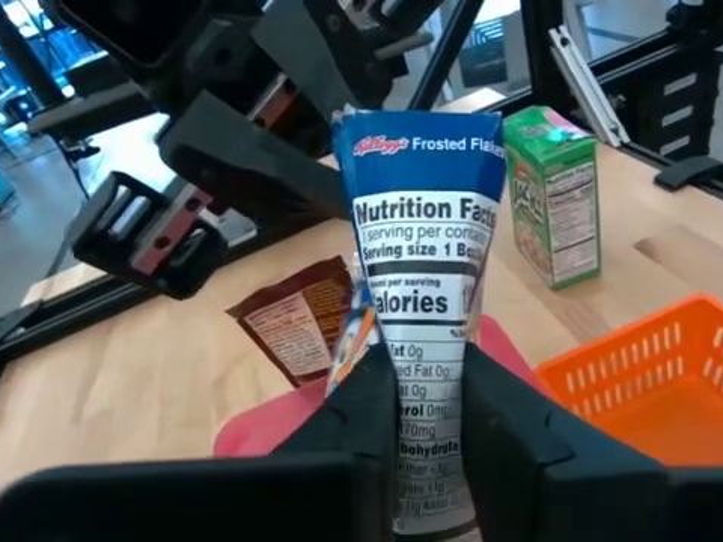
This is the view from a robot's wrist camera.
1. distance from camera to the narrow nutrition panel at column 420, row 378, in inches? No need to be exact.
Maybe 4 in.
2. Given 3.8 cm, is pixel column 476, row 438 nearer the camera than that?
No.
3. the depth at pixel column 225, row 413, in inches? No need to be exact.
Roughly 16 in.
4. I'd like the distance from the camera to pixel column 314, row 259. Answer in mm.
533 mm from the camera.
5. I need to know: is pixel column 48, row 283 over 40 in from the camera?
No.
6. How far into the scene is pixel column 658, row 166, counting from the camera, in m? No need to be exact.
I'd say 0.46 m.
